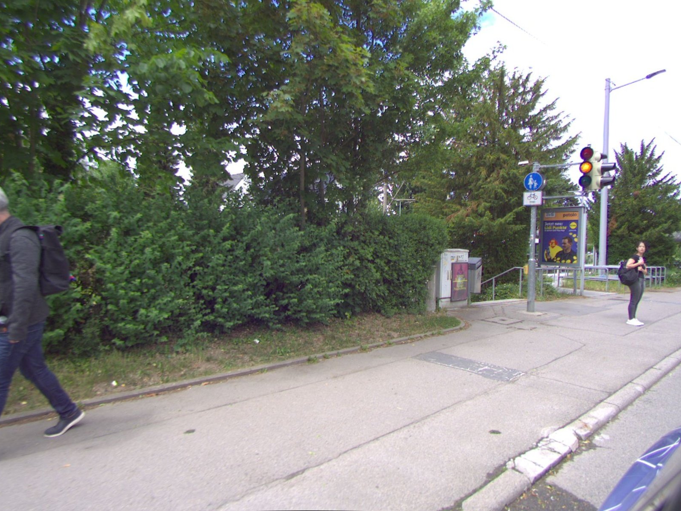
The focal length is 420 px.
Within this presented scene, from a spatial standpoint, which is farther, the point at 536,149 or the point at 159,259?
the point at 536,149

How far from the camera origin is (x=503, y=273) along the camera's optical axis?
14.5 meters

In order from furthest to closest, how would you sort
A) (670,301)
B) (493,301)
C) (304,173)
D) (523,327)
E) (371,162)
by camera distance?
(670,301) > (493,301) > (523,327) > (371,162) > (304,173)

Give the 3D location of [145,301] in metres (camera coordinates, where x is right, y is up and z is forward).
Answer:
(-2.30, -0.53, 4.84)

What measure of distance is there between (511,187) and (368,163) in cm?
680

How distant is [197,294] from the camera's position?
5737 mm

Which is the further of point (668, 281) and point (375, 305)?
point (668, 281)

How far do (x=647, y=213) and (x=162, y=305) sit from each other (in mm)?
23860

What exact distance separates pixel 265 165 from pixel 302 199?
2.87 ft

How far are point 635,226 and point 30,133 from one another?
82.9 feet

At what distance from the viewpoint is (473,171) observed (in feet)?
46.2

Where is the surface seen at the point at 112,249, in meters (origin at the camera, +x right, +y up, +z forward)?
(-2.50, 0.06, 4.46)

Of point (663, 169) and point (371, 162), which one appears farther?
point (663, 169)

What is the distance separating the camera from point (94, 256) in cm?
455

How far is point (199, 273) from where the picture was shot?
545cm

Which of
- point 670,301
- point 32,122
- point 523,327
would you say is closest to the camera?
point 32,122

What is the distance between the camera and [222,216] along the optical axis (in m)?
5.56

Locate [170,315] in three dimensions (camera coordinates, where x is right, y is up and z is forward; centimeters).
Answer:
(-220, -75, 532)

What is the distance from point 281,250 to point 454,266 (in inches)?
211

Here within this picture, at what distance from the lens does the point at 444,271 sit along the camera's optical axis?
9.95 meters

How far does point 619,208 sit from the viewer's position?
22.1 meters

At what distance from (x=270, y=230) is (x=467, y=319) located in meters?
4.50

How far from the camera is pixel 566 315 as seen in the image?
9.83 meters
